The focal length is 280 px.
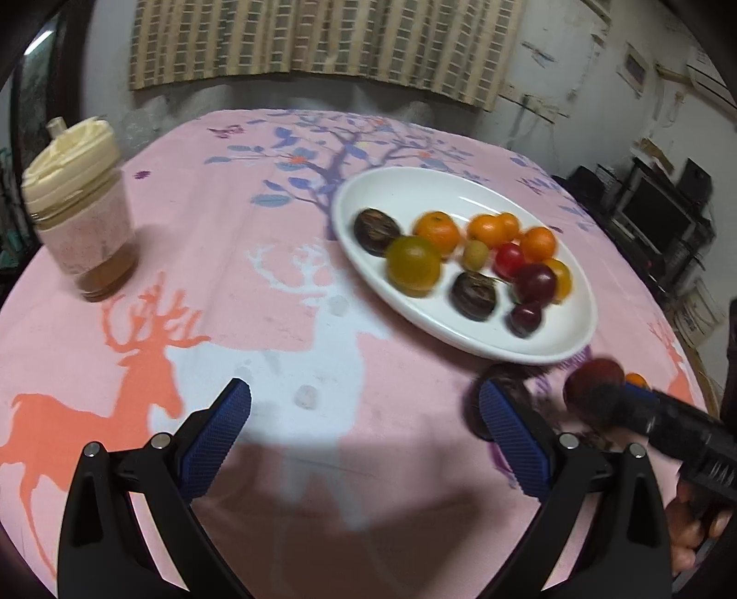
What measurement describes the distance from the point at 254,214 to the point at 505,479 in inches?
11.05

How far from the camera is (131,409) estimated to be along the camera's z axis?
0.355ft

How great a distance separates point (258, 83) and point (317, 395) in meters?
1.143

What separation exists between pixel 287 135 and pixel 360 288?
0.344 meters

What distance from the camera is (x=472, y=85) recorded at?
75.3 centimetres

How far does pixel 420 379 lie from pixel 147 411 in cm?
15.8

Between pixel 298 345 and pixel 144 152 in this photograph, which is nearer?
pixel 298 345

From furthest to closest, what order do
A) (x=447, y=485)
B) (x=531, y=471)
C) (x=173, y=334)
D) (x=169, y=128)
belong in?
(x=169, y=128) → (x=173, y=334) → (x=447, y=485) → (x=531, y=471)

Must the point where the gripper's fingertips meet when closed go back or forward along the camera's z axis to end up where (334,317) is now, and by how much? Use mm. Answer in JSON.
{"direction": "forward", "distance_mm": 50}

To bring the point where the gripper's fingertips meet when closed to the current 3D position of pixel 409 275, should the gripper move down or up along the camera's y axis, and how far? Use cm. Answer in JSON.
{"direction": "up", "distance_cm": 5.3}

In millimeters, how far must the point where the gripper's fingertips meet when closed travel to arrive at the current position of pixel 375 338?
47

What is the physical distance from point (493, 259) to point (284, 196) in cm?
21.6

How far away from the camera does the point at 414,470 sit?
12.4 centimetres

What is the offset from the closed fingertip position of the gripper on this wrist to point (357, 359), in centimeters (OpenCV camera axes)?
(-0.4, -0.2, 3.3)

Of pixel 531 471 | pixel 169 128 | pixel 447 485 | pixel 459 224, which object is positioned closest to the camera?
pixel 531 471

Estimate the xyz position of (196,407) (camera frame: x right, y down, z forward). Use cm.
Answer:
(-8.7, 5.4, 12.2)

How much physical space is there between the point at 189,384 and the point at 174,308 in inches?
2.24

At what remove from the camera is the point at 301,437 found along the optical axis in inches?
5.00

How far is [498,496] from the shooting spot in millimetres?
116

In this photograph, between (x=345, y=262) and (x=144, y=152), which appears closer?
(x=345, y=262)

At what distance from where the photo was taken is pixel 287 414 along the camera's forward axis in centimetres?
13.3

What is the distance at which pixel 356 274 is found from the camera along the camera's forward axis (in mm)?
209

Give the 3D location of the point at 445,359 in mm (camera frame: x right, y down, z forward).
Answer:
(52, 36, 173)

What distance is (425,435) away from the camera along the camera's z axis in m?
0.138

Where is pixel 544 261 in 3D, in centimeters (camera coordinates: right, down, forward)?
(16.8, -3.9, 22.5)

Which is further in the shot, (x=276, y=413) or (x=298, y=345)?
(x=298, y=345)

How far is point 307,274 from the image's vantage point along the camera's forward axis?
201mm
